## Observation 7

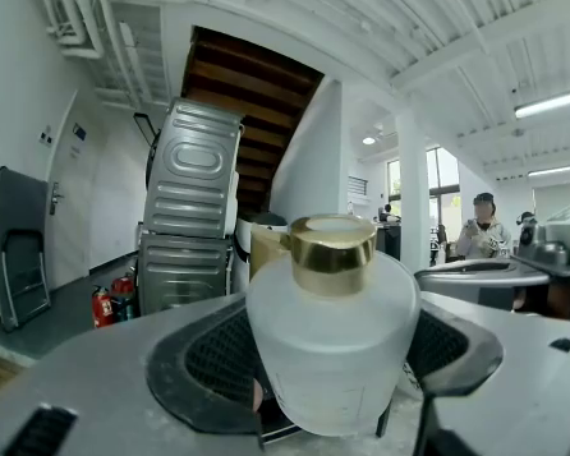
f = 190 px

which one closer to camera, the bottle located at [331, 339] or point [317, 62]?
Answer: The bottle located at [331, 339].
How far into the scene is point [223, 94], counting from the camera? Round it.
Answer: 66 inches.
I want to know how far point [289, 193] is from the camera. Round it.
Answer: 91 inches.
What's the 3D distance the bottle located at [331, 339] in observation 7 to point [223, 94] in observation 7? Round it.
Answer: 87 inches.
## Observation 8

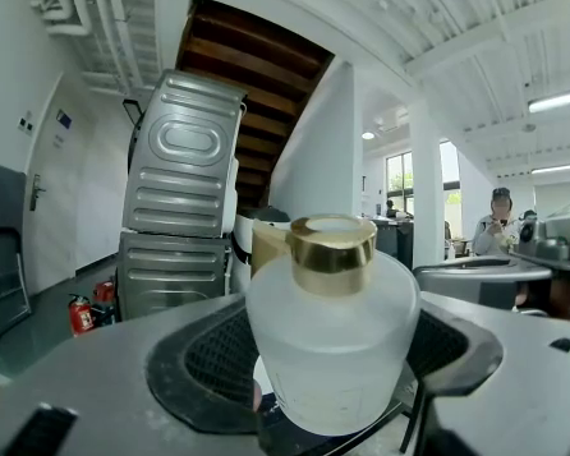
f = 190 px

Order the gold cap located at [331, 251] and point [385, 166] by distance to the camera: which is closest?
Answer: The gold cap located at [331, 251].
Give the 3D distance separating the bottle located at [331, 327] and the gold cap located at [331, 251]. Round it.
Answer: 1 inch.
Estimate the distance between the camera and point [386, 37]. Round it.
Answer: 39 inches.
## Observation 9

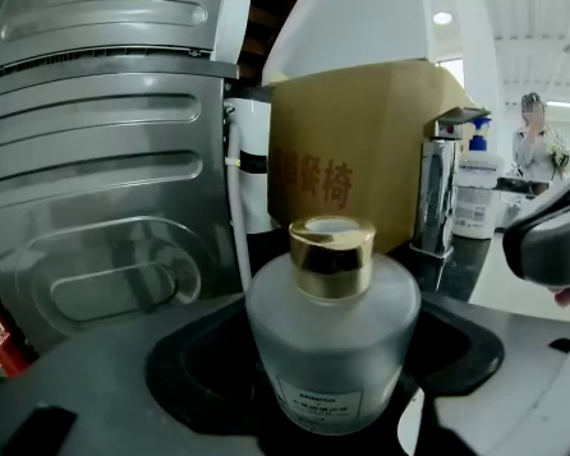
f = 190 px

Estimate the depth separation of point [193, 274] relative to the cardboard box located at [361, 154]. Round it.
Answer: 3 inches.
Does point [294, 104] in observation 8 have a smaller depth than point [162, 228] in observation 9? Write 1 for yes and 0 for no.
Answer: 0
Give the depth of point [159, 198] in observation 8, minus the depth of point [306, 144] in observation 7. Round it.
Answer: -45 inches.
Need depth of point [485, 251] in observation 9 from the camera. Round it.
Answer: 7 inches.
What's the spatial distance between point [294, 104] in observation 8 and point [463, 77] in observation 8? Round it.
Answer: 74 inches.
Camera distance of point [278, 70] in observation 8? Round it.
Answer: 55 inches.
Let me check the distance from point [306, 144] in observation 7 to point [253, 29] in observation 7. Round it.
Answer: 48 inches.
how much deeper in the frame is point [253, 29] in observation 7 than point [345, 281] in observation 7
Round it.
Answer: 37 inches.
